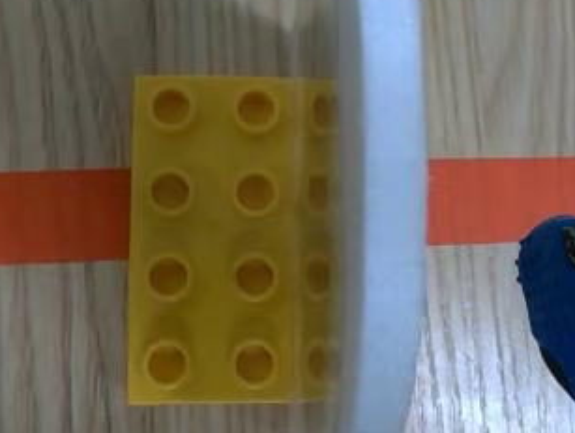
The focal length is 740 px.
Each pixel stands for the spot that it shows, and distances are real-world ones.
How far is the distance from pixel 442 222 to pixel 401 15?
104mm

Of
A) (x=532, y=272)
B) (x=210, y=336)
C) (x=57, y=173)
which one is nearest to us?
(x=532, y=272)

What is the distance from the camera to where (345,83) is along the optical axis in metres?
0.07

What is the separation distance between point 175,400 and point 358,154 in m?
0.08

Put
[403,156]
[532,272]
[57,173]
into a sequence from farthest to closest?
[57,173]
[532,272]
[403,156]

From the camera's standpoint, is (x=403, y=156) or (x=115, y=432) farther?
(x=115, y=432)

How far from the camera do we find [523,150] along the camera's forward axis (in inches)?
6.82

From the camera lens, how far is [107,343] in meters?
0.16

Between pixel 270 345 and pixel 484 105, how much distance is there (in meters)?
0.08

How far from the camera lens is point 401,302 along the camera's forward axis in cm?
6.7

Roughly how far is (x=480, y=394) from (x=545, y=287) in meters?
0.07

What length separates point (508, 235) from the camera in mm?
170

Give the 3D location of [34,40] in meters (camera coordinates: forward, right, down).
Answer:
(0.161, -0.056, -0.039)

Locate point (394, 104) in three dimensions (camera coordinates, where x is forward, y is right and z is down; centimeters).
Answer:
(6.8, 1.0, -1.0)

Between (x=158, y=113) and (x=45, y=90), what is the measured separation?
0.03 meters

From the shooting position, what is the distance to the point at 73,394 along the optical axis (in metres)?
0.15

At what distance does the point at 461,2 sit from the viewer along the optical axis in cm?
17.5

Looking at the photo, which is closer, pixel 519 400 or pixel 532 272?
pixel 532 272

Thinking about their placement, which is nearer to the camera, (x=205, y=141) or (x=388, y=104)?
(x=388, y=104)

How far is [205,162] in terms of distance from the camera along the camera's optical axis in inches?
5.54

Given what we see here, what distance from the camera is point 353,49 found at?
0.227 feet

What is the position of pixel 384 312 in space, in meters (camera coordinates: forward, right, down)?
(0.067, 0.009, 0.009)

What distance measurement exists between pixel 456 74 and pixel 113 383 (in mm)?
105
